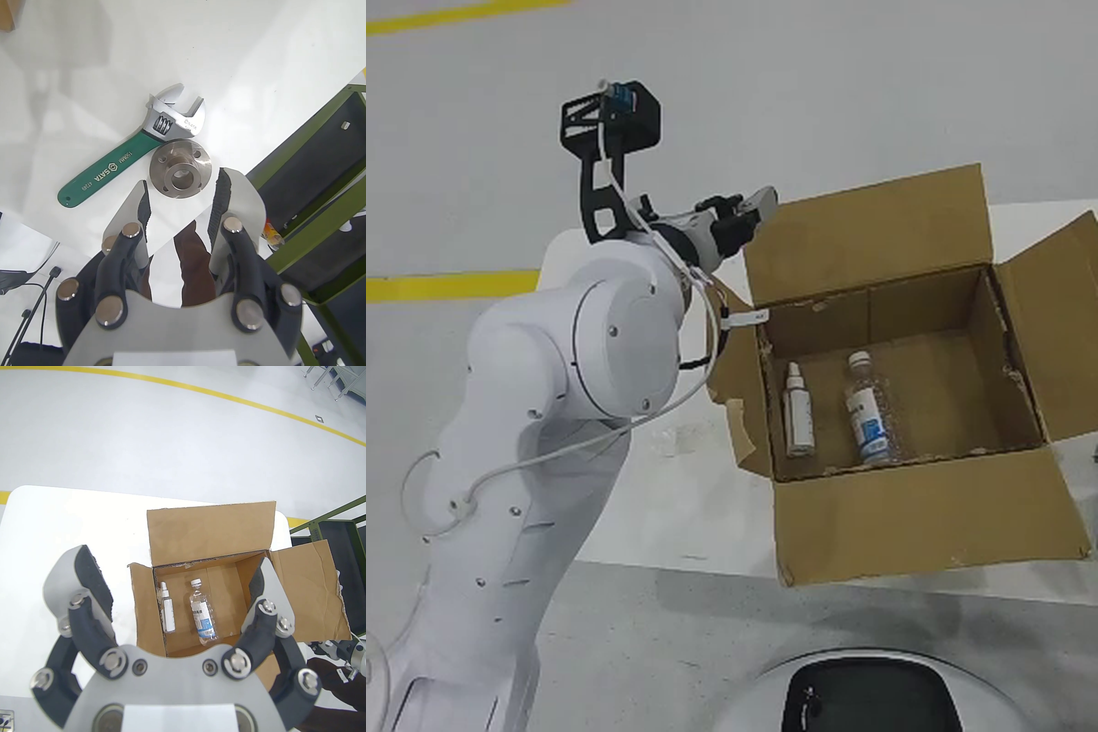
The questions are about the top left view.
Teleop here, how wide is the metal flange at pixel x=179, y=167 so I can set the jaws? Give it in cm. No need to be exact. My estimate is 5 cm.
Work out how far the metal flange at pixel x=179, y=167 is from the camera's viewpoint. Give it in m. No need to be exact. Roughly 0.15 m from the viewpoint.
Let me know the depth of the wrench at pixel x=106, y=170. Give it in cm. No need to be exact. The camera is 16 cm from the wrench at pixel x=106, y=170.
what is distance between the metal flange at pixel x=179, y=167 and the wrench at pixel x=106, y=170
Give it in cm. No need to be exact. They're about 6 cm apart.
